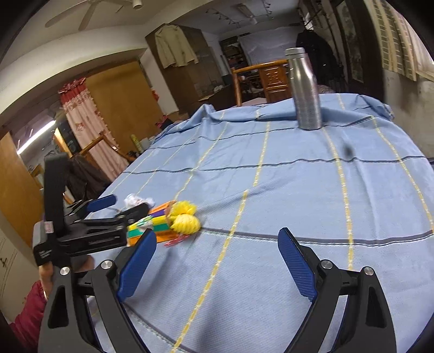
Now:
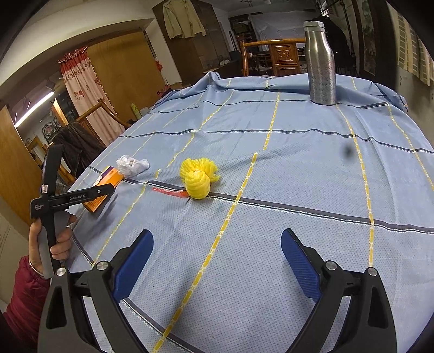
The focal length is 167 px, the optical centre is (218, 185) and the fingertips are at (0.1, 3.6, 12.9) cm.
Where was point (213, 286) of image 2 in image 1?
[214, 305]
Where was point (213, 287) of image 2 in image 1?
[214, 305]
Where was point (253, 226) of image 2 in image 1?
[245, 255]
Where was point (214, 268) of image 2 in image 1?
[215, 290]
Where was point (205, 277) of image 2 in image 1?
[207, 298]
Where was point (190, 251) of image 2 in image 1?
[194, 278]
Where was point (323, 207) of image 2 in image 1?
[305, 234]
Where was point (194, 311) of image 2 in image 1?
[200, 325]
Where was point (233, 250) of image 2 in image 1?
[229, 275]
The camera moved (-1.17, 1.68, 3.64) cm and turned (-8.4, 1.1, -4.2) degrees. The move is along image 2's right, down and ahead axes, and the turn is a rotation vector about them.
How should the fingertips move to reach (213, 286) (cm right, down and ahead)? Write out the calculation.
Match in image 1: (214, 305)
Lens distortion: too large to triangulate
Estimated depth ≈ 12.9 cm
Right of the camera ≈ -0.5 cm
Down from the camera ≈ 9.0 cm
Offset = (right, down, depth) − fingertips = (-0.5, 9.0, 12.9) − (0.1, 3.6, 12.9) = (-0.6, 5.4, 0.0) cm
Between the fingers? no
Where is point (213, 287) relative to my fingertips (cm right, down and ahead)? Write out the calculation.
Match in image 1: (214, 305)
Lens distortion: too large to triangulate
Estimated depth ≈ 12.8 cm
Right of the camera ≈ -0.4 cm
Down from the camera ≈ 9.0 cm
Offset = (right, down, depth) − fingertips = (-0.4, 9.0, 12.8) − (0.1, 3.6, 12.9) = (-0.5, 5.4, -0.1) cm
Between the fingers? no
